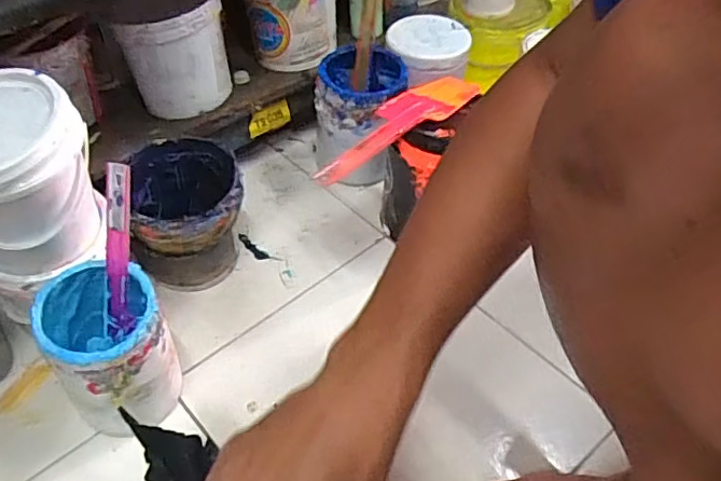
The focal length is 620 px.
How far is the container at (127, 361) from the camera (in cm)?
54.3
